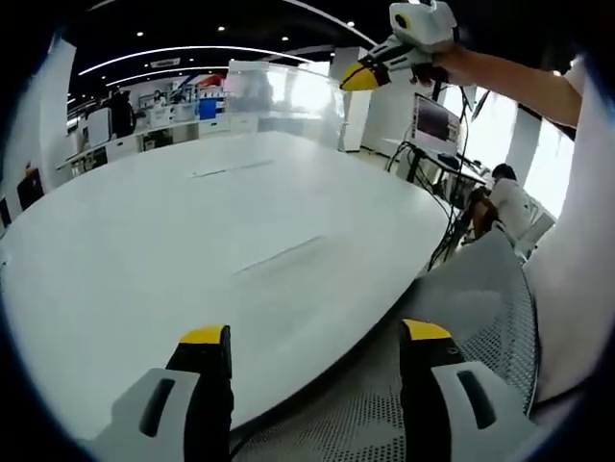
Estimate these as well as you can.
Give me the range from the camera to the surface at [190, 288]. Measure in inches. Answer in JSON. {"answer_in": 9.1}
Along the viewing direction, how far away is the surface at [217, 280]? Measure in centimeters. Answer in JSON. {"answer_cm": 25.2}
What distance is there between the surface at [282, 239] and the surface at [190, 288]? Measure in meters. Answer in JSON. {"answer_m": 0.174}
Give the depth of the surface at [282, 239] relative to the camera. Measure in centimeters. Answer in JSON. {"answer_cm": 34.8}
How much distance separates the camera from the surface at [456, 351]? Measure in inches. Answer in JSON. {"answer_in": 2.5}
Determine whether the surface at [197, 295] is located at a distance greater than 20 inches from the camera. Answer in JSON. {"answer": false}
